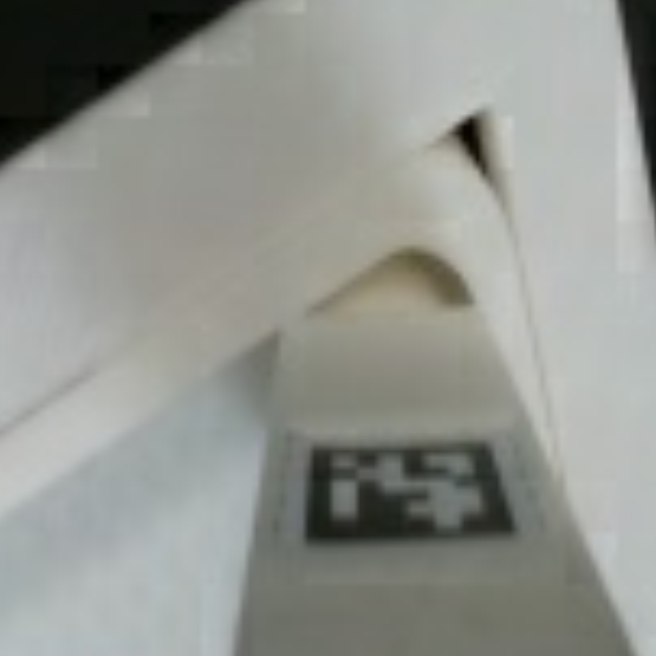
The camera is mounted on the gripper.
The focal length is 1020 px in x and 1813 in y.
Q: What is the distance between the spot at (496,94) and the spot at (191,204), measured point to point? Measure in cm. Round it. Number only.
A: 5
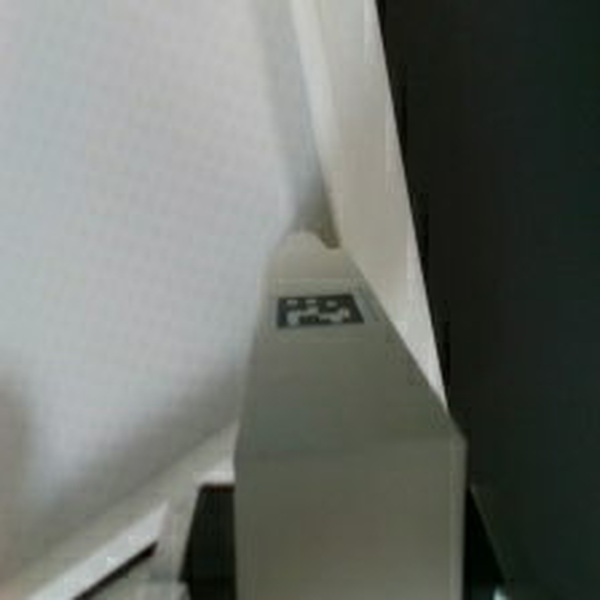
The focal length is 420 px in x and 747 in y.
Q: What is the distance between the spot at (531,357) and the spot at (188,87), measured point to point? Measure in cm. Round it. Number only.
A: 17
